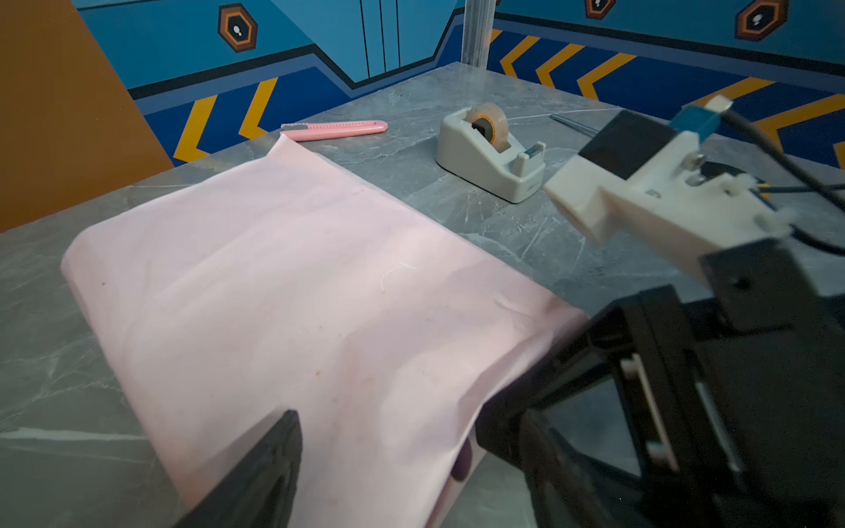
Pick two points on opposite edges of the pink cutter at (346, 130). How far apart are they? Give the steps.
True size: about 13.4 cm
Endpoints: (283, 132), (386, 129)
Size in pixels = sqrt((386 - 283)^2 + (132 - 129)^2) = 103 px
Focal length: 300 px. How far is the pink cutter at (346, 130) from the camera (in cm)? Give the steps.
Depth = focal length * true size / size in pixels = 300 * 13.4 / 103 = 39.0 cm
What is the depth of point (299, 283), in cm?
15.6
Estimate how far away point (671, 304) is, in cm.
8.6
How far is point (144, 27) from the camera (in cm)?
30.5
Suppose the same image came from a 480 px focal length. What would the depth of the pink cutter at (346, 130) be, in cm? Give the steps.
Depth = focal length * true size / size in pixels = 480 * 13.4 / 103 = 62.4 cm
